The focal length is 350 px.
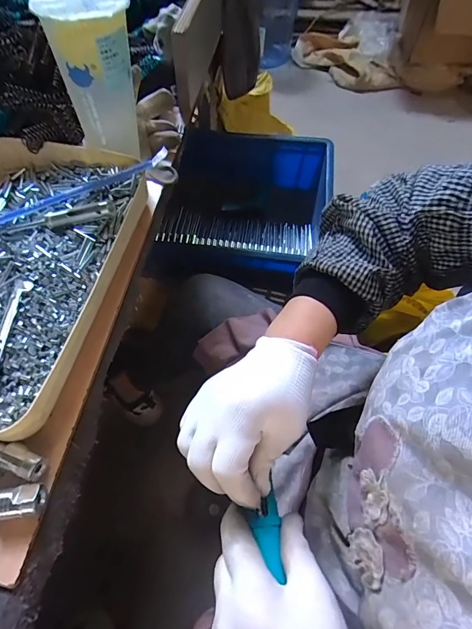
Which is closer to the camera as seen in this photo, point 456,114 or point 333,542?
point 333,542

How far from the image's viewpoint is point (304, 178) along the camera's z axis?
0.818 metres

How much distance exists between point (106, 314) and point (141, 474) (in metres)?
0.565

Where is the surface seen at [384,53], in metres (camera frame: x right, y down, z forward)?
(0.636, -1.124, 1.490)

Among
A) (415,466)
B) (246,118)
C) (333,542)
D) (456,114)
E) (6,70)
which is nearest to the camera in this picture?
(415,466)

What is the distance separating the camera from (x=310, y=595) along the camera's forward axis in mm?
230

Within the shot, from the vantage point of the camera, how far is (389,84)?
1.551 metres

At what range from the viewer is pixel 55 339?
0.303 m

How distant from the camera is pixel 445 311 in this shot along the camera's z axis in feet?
0.853

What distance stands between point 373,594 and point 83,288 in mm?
318

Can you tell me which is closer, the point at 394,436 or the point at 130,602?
the point at 394,436

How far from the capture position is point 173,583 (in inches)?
27.24

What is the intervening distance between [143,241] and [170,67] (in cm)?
31.8

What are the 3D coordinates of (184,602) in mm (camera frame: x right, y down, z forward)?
(-98, 536, 675)

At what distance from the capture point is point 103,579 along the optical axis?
672 millimetres

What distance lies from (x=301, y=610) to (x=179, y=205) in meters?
0.758

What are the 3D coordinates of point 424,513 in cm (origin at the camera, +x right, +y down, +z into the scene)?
(10.5, 11.1, 20.5)

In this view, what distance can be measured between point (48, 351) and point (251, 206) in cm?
61.8

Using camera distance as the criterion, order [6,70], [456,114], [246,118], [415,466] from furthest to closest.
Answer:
[456,114]
[246,118]
[6,70]
[415,466]

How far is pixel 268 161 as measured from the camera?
764 millimetres

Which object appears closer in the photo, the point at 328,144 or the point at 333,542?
the point at 333,542

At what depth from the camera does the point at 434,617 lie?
19.0cm

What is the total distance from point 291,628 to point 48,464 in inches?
8.10
